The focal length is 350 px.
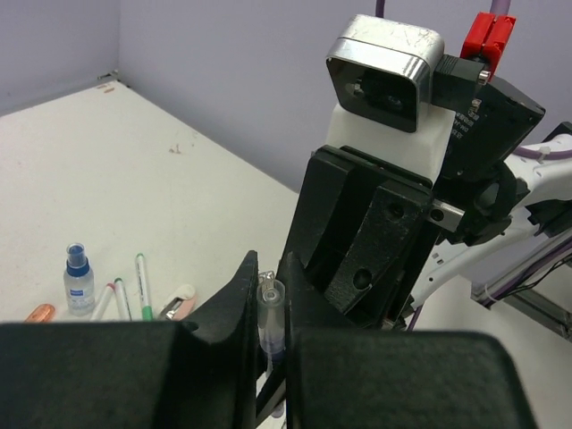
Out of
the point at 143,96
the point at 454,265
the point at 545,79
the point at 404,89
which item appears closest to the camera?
the point at 404,89

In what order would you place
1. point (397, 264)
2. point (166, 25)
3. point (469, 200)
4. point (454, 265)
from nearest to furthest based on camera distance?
point (397, 264), point (469, 200), point (454, 265), point (166, 25)

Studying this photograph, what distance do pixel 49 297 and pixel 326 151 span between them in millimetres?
469

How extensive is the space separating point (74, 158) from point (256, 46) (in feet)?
1.339

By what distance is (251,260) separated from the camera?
0.433 ft

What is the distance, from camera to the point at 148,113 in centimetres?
79.2

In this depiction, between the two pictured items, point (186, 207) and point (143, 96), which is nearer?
point (186, 207)

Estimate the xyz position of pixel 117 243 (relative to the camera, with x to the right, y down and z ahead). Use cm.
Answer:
(-27.5, 4.2, 54.8)

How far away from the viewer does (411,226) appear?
14.4 centimetres

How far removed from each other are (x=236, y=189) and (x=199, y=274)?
0.228m

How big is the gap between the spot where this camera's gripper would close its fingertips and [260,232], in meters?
0.529

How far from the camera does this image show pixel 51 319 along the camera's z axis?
1.451ft

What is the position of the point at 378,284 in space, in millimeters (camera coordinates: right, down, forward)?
(40, 31, 161)

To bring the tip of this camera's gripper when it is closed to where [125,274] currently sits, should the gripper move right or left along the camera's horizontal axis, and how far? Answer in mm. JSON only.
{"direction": "left", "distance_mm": 241}

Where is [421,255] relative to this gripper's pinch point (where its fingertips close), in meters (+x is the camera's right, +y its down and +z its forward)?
(0.073, -0.006, 0.024)

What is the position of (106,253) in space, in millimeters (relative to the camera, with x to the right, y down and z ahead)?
(-284, 56, 531)

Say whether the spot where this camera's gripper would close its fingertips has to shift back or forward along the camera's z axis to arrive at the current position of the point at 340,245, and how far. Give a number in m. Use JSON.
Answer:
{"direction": "forward", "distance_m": 0.030}

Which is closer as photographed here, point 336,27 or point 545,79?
point 545,79

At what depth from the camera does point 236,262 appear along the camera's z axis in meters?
0.608

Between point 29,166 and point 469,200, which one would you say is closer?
point 469,200

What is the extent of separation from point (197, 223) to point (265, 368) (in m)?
0.516

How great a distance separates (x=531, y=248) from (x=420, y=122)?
69.1 centimetres

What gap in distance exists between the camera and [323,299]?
94mm

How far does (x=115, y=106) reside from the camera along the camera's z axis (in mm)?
766

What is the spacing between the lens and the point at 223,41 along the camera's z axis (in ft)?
2.367

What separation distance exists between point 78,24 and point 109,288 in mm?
579

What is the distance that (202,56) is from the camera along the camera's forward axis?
76.0cm
